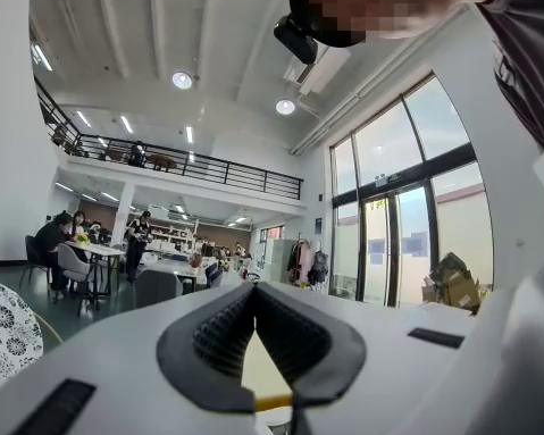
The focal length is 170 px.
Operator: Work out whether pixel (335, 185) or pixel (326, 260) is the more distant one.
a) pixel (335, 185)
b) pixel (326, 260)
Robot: a
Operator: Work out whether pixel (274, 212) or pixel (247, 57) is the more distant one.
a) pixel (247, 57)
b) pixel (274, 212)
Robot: b
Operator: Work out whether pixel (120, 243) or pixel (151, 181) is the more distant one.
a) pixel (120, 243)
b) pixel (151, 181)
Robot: b
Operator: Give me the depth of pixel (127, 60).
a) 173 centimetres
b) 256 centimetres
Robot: b
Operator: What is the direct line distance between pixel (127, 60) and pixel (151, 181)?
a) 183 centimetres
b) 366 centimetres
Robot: b
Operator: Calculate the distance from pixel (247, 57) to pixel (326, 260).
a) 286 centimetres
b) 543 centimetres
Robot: b
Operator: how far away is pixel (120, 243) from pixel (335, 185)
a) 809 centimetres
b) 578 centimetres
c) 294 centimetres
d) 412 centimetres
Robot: b
